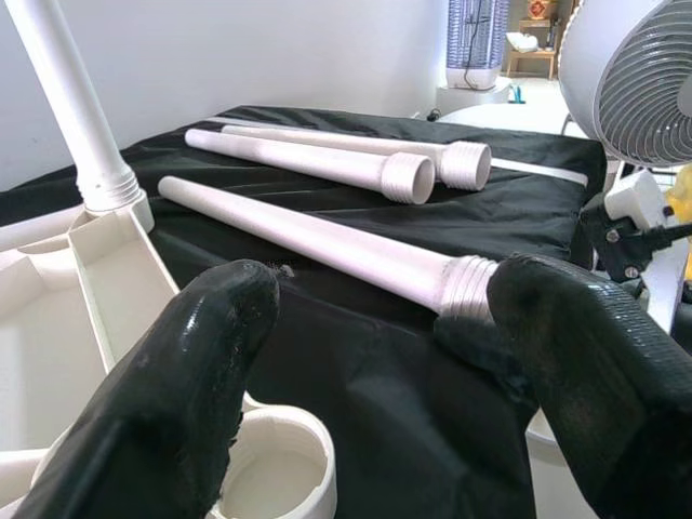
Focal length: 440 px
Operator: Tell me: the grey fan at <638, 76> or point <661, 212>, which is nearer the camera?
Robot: point <661, 212>
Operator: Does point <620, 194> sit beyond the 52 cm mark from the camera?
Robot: no
